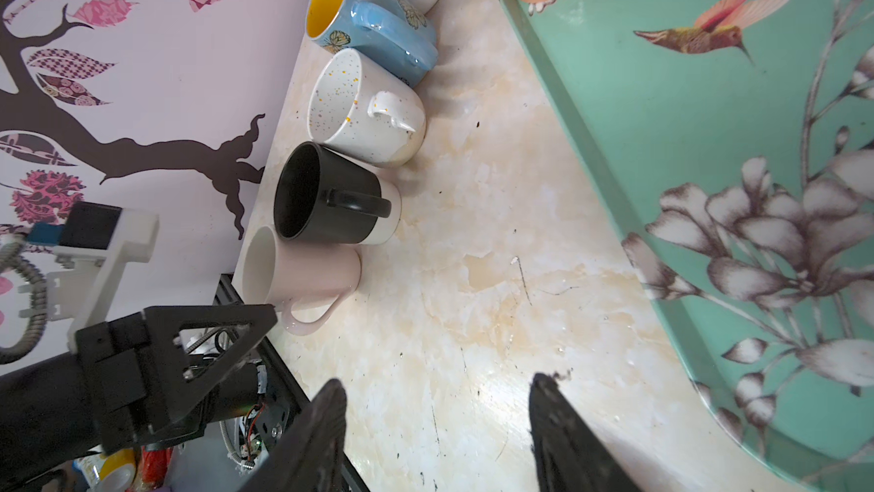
Does a band rising from the image's bottom edge touch the blue butterfly mug at [361, 16] before it touches the pink mug at [305, 275]?
Answer: No
Suppose the right side of the image were blacked out. Would the part of the tray at [779, 269] be hidden?
Answer: Yes
To push the tray at [779, 269] off the nearer of the photo's left and right edges, which side of it do I poke, right or left?
Answer: Left
